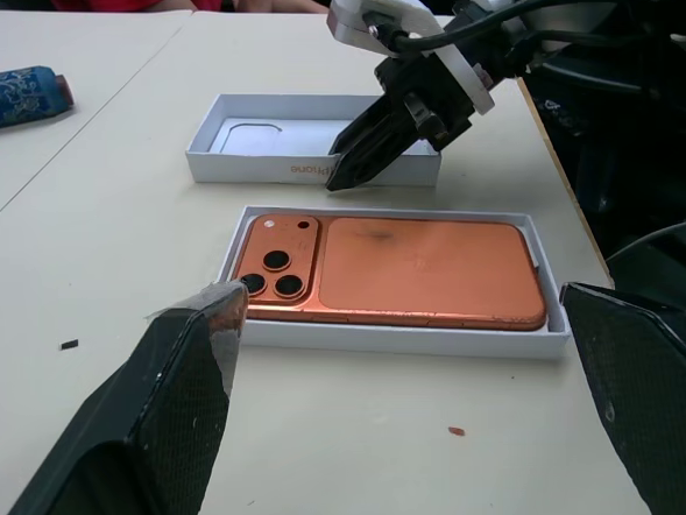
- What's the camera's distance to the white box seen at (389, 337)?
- About 22.7 cm
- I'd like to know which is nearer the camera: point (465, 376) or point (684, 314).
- Point (684, 314)
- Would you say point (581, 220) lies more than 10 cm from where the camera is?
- Yep
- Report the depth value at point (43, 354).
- About 23.8 cm
